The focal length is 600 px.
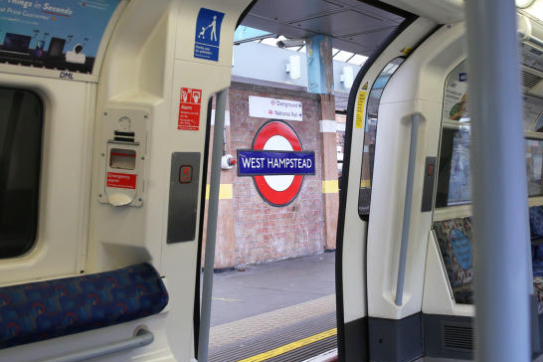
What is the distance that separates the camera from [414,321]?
15.6ft

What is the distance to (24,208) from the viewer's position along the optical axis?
2.69 meters

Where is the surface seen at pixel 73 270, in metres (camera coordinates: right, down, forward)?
(-0.92, 0.41, 2.80)

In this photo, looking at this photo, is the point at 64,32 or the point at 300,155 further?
the point at 300,155

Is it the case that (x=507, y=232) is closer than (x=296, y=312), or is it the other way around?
(x=507, y=232)

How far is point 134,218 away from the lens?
9.02 ft

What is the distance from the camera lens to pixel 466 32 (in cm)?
86

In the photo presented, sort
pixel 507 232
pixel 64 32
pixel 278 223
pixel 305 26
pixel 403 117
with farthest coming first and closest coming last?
pixel 278 223 > pixel 305 26 > pixel 403 117 > pixel 64 32 > pixel 507 232

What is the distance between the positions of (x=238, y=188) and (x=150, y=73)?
760 centimetres

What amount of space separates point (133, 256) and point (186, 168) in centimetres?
48

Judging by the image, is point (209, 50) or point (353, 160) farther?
point (353, 160)

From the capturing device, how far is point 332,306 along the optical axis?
7.14 m

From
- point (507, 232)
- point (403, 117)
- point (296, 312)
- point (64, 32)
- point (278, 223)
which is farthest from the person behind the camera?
point (278, 223)

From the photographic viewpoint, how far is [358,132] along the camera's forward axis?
475 centimetres

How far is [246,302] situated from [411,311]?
3284mm

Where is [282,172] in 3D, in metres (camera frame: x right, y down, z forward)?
(0.21, -0.16, 11.19)

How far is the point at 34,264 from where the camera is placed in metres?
2.64

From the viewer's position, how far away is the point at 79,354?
8.16 feet

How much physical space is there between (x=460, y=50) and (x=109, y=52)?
3015 mm

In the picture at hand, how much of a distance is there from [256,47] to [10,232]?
9805mm

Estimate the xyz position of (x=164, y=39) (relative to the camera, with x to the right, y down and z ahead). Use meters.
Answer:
(-0.49, -0.66, 2.74)

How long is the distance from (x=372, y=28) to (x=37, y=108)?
665cm

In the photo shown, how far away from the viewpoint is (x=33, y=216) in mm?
2706
